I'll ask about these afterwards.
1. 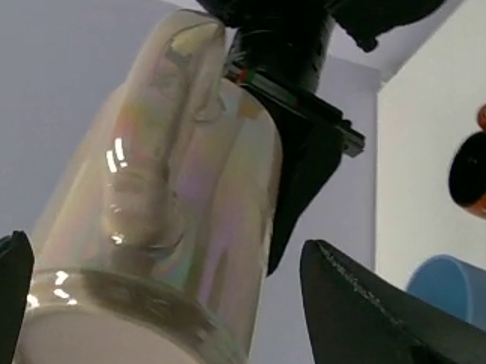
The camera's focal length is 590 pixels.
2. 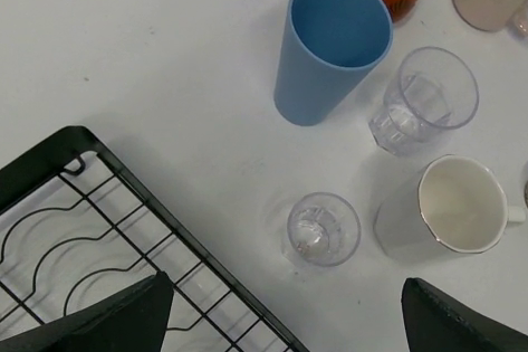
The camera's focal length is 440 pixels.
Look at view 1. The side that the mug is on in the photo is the left.
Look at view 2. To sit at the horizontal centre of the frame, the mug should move left.
